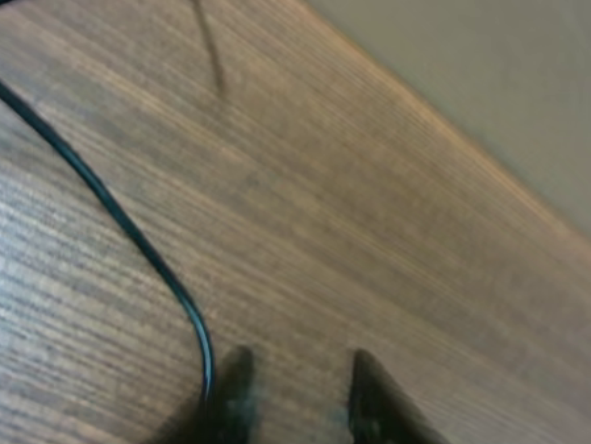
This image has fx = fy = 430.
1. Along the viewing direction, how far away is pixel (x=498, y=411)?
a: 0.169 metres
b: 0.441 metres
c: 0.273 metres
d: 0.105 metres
a
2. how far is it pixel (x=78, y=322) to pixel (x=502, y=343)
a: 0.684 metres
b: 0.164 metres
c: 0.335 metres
b
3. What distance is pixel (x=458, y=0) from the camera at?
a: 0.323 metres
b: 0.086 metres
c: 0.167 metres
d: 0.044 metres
c
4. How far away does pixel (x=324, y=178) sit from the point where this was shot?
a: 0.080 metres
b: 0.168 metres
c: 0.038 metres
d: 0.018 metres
b
